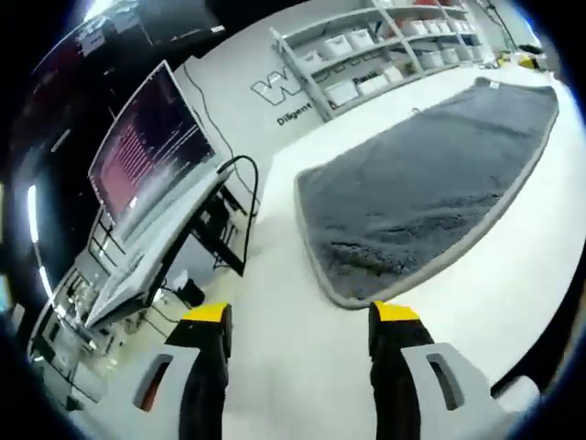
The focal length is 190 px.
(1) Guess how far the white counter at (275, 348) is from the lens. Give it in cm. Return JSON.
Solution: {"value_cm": 13.4}
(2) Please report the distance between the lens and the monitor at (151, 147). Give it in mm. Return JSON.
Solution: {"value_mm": 257}
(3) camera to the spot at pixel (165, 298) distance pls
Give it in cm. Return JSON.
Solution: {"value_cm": 211.7}
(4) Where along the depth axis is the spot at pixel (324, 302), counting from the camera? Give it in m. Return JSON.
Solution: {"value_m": 0.148}
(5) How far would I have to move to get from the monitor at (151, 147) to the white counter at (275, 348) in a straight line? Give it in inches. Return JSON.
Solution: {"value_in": 14.1}
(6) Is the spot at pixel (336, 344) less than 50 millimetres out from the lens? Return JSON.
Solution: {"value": false}
